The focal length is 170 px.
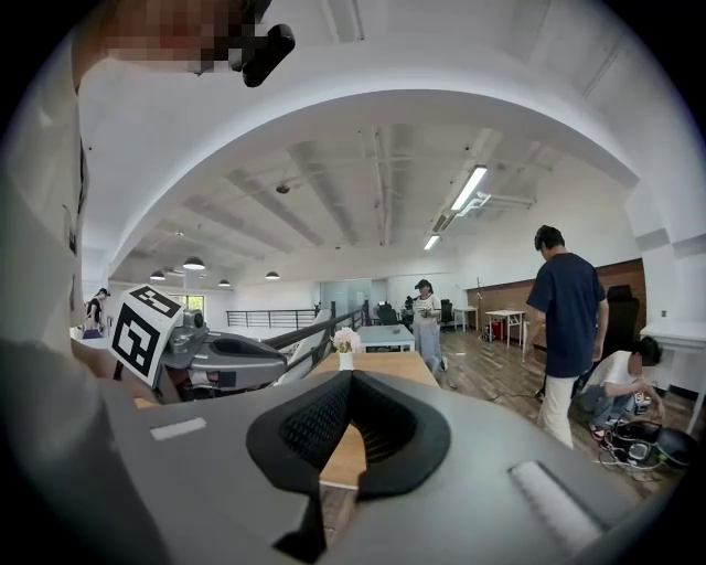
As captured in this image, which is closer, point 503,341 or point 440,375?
point 440,375

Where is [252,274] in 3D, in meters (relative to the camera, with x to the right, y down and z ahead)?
(-3.829, -0.456, 5.794)

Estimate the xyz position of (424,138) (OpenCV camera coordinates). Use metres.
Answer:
(1.055, -2.172, 1.858)

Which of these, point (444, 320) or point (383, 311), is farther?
point (444, 320)

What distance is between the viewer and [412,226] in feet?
16.201

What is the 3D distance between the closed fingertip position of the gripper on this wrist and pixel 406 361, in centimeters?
128.5

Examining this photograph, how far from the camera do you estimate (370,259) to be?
18.939ft

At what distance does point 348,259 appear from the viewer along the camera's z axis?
5809 millimetres

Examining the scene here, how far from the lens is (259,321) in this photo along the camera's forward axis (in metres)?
5.440

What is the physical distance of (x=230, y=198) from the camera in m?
3.048

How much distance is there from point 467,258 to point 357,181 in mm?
4309

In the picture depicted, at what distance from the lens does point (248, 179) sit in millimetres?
2641

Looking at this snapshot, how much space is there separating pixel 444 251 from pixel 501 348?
3.911 m

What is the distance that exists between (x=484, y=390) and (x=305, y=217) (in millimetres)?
5387

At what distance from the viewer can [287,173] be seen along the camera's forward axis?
2694 millimetres

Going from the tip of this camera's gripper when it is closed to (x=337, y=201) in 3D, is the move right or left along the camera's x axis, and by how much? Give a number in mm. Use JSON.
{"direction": "left", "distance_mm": 366}

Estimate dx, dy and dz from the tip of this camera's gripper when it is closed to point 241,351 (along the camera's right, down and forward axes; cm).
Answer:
(-12.7, 2.6, 6.5)

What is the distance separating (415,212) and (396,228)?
3.709 ft

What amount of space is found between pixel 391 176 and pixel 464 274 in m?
4.396

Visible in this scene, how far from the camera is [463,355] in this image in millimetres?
2884

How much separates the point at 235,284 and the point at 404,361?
6709mm

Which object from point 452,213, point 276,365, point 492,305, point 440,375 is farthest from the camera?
point 492,305

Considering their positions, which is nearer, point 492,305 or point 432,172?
point 432,172

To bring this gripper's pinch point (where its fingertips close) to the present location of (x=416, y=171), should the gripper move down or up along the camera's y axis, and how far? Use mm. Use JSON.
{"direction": "up", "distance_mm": 2162}

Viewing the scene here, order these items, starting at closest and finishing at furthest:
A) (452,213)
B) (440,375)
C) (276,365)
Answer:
(276,365)
(440,375)
(452,213)

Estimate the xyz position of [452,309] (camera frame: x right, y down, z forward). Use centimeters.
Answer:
(364.8, 85.1, 548.8)

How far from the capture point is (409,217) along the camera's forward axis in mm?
4392
